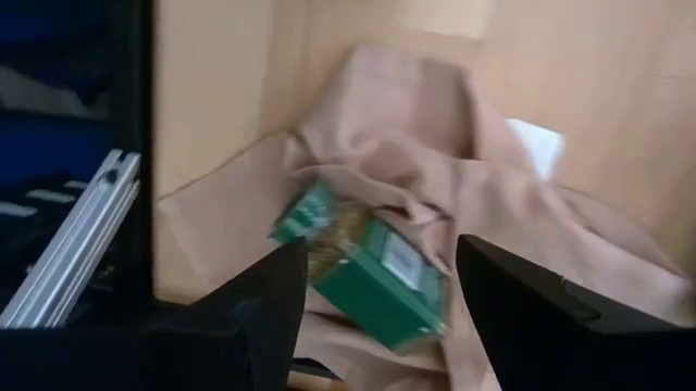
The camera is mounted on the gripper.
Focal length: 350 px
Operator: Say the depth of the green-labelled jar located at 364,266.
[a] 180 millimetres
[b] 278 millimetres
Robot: a
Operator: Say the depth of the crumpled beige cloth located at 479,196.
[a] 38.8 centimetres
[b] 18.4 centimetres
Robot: b
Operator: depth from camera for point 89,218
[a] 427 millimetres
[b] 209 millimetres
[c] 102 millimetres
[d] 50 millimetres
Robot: b
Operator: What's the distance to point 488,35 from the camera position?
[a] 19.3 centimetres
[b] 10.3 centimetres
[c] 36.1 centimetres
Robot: a
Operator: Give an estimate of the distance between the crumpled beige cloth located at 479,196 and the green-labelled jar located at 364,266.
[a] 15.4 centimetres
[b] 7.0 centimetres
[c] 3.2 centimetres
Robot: b
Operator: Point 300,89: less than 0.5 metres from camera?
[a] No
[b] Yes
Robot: b
